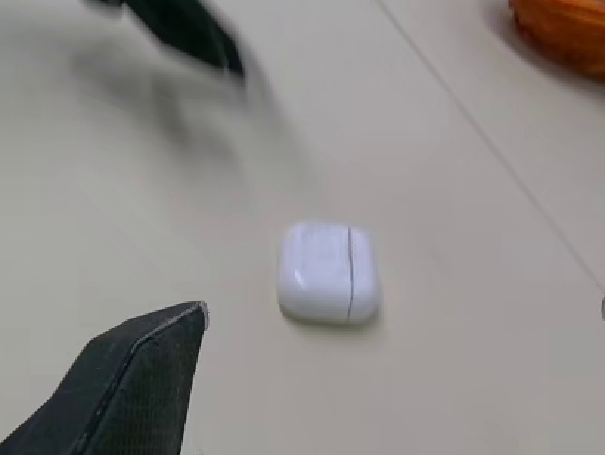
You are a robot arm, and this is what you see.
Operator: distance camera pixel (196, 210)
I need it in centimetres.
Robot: 30.2 cm
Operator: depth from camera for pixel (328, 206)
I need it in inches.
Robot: 12.8 in
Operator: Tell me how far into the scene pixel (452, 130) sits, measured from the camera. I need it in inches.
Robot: 16.4 in
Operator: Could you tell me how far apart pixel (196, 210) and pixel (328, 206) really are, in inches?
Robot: 2.8 in
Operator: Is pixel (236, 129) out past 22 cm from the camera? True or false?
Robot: true
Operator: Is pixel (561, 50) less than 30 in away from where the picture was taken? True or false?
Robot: true
